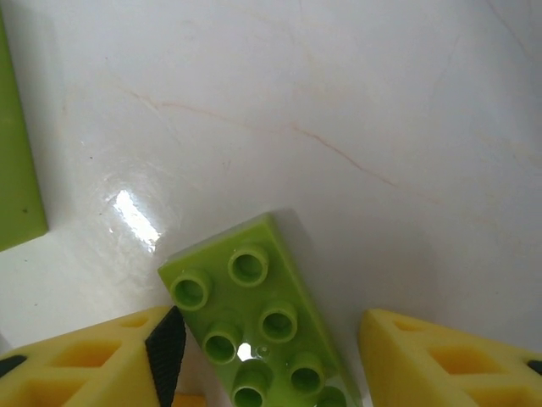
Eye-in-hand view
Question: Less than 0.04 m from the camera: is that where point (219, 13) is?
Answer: nope

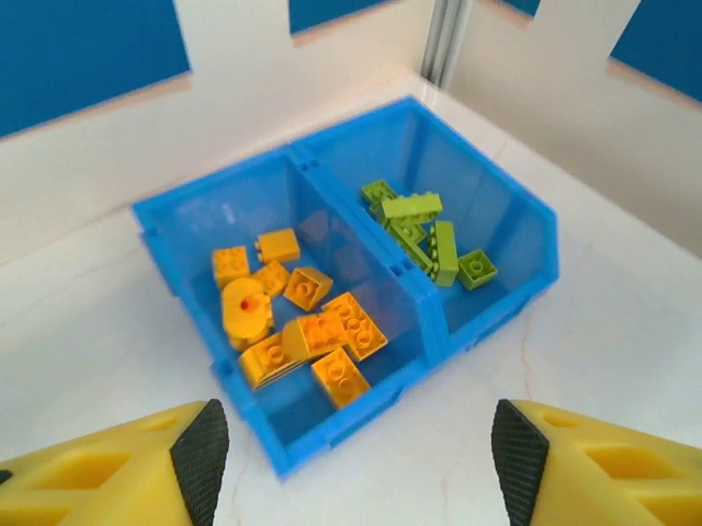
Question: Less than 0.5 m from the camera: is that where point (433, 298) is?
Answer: yep

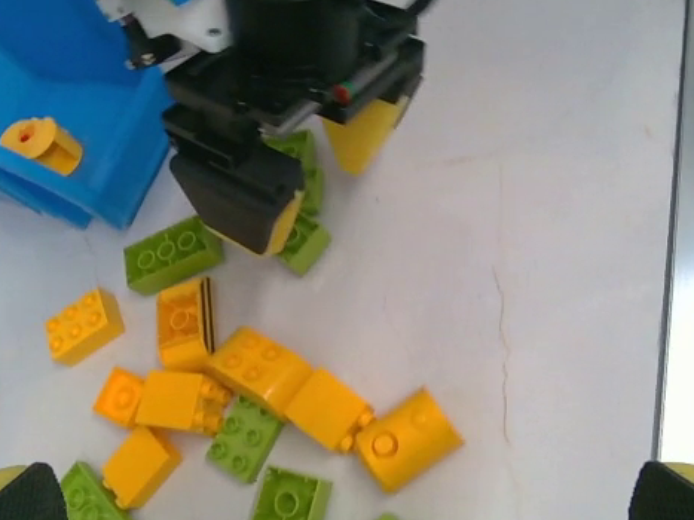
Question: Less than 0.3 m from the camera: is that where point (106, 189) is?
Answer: nope

